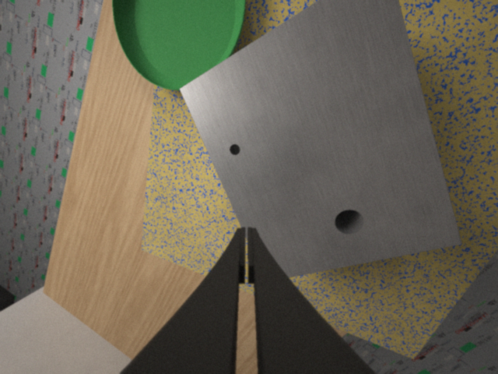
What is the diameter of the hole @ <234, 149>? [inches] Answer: 0.4
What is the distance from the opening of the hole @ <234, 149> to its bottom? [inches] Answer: 0.5
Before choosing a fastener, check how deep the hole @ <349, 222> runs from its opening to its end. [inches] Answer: 1.5
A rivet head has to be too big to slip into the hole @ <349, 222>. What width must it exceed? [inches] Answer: 0.8
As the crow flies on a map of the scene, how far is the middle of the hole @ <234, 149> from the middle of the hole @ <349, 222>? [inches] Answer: 4.2
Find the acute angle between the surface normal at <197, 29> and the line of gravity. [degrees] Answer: 0
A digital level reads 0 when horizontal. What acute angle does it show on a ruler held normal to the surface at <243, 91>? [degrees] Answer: 90
